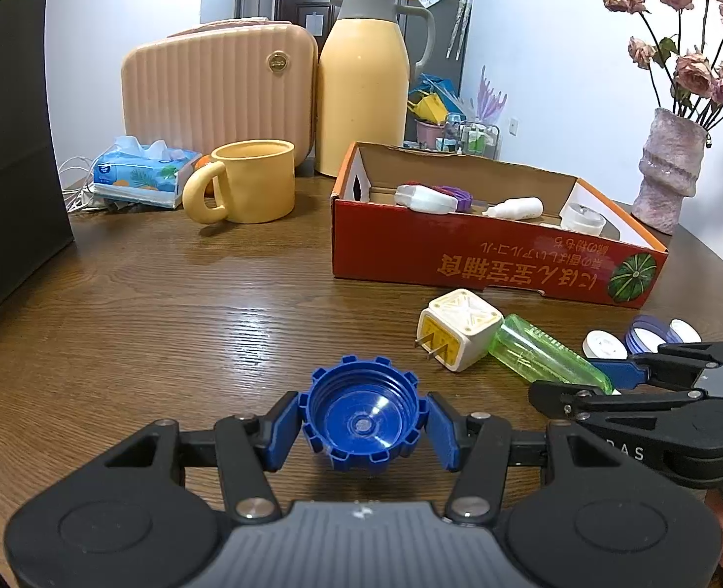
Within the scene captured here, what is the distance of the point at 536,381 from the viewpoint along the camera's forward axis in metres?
0.195

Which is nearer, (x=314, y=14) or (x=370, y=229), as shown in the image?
(x=370, y=229)

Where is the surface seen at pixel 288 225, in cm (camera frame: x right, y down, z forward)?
(-7.9, -7.4, 39.0)

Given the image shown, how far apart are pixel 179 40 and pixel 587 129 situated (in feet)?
4.285

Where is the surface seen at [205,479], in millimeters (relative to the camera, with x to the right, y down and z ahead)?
(-78, 92, 155)

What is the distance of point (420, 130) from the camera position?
262.2 cm

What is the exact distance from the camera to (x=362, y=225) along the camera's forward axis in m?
0.275

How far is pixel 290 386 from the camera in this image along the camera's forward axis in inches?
8.30

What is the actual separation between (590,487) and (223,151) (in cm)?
44.6

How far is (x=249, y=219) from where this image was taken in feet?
1.268

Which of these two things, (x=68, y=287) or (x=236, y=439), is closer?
(x=236, y=439)

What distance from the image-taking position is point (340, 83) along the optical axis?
0.456m

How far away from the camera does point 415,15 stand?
17.01 inches

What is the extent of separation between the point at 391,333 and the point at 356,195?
0.555 ft

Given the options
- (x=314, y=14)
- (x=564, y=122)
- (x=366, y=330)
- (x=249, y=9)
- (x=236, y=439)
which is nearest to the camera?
(x=236, y=439)

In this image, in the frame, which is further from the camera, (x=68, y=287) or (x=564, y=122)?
(x=564, y=122)

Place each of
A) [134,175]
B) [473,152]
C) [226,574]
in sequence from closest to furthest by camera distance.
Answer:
[226,574] → [134,175] → [473,152]

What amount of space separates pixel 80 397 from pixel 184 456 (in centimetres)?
16.2

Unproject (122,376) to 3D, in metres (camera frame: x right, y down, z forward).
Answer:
(-0.157, 0.052, 0.202)

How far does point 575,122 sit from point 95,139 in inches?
128.94

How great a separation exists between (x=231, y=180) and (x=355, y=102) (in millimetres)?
227

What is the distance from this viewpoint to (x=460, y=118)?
84.09 inches

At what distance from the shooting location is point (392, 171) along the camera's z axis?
46.9 cm
